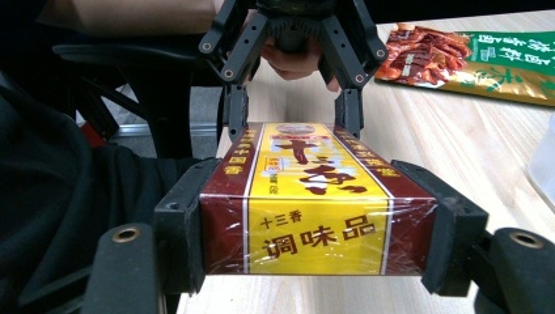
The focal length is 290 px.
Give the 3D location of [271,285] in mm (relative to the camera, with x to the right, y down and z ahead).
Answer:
(-4, 84, 186)

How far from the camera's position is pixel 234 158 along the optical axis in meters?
0.094

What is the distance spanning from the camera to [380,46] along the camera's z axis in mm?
177

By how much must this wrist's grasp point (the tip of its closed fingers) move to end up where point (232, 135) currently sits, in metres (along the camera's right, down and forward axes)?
(-0.034, -0.019, 0.050)

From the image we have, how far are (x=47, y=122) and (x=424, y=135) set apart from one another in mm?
377

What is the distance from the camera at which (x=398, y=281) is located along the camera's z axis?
0.588ft

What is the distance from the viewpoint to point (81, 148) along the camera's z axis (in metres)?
0.280

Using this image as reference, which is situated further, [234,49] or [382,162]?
[234,49]

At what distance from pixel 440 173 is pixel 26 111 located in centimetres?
38.2

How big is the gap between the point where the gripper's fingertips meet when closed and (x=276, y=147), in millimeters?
14

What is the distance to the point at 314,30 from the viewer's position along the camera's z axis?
18.6 centimetres

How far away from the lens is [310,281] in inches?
7.28

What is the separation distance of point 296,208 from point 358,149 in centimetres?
5.8

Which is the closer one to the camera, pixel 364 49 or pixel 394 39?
pixel 364 49

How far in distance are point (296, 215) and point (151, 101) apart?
39.5 centimetres

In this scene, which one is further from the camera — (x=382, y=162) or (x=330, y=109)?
(x=330, y=109)

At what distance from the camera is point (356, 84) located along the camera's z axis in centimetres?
17.3

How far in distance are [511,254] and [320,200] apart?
40 mm

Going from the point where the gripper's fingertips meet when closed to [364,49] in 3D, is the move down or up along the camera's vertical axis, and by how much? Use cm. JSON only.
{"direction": "up", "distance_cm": 7.6}

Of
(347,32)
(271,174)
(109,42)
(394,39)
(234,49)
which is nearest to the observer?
(271,174)

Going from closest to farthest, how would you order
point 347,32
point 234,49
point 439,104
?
point 234,49 → point 347,32 → point 439,104

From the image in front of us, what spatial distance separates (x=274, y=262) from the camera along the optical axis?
0.232ft

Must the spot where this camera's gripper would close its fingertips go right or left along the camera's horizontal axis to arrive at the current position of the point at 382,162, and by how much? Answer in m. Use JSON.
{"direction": "right", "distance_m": 0.026}

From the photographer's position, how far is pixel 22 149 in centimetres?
22.6

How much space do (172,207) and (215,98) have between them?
1.499 meters

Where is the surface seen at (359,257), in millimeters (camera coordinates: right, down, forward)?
(20, 25, 71)

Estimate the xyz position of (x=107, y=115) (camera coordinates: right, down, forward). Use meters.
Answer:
(-0.782, -0.190, 1.307)
